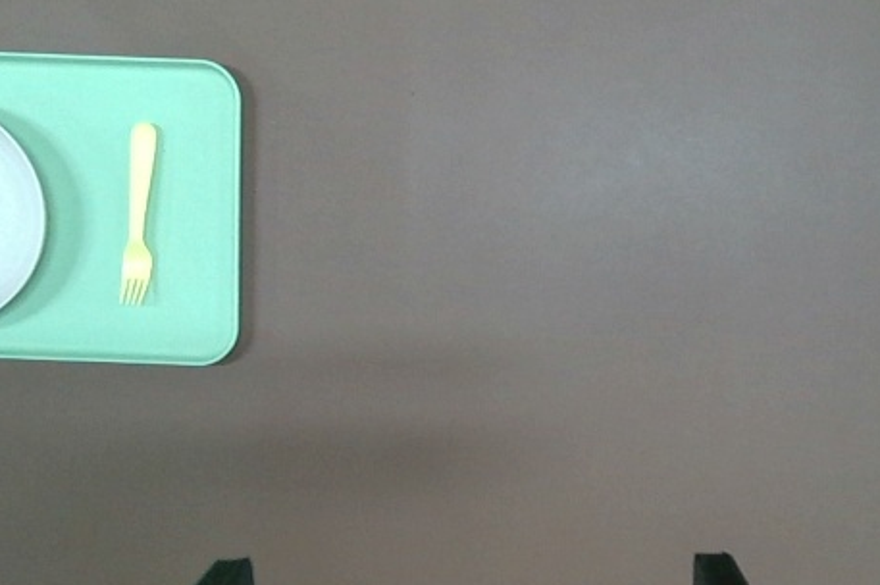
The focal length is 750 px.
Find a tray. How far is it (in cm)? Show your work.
Position in the image: (68, 108)
Edge pixels: (65, 358), (76, 56)
Apparent size = sqrt((76 - 65)^2 + (358 - 56)^2) = 302 px
Real size ≈ 26.6 cm
Distance from the camera = focal length * real size / apparent size = 750 * 26.6 / 302 = 66.1 cm
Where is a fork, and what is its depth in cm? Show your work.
Position in the image: (137, 258)
Edge pixels: (134, 305), (147, 124)
Apparent size = sqrt((147 - 134)^2 + (305 - 124)^2) = 181 px
Real size ≈ 15.9 cm
Distance from the camera = focal length * real size / apparent size = 750 * 15.9 / 181 = 65.9 cm
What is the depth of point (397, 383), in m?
0.67
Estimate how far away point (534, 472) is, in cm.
67.5
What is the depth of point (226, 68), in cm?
64.3
